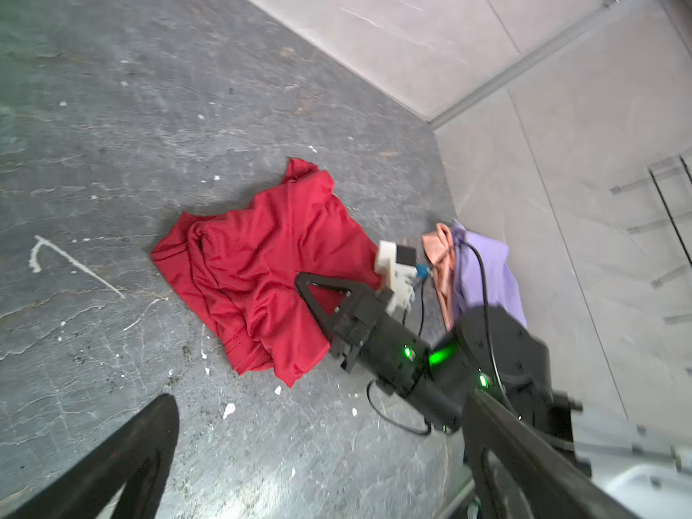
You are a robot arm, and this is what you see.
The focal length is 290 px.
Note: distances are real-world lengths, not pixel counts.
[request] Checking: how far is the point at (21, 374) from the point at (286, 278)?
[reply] roughly 20.4cm
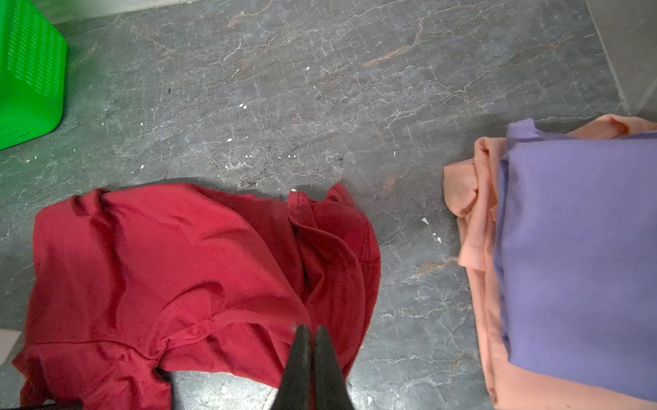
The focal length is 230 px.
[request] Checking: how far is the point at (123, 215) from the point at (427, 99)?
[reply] roughly 42.4cm
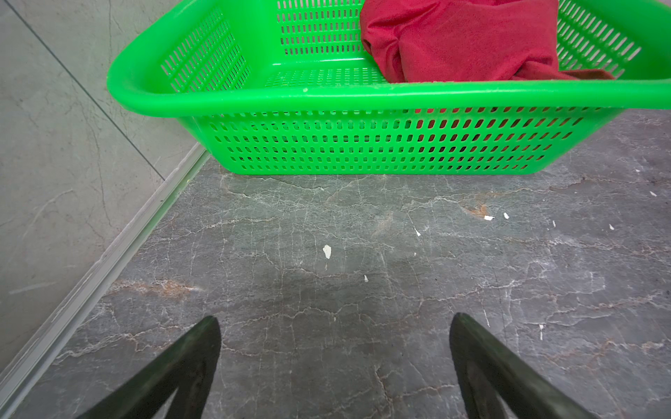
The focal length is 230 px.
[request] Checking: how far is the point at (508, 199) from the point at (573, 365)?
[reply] roughly 10.8cm
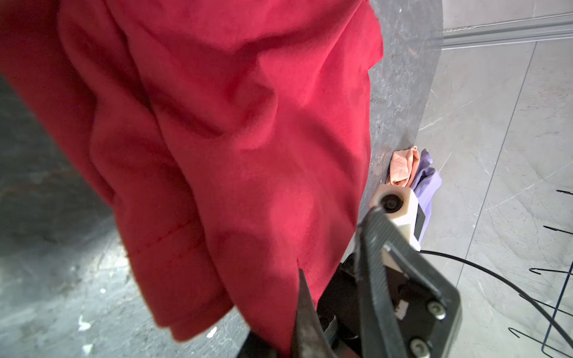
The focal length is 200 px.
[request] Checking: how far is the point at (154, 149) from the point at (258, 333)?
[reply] roughly 7.2cm
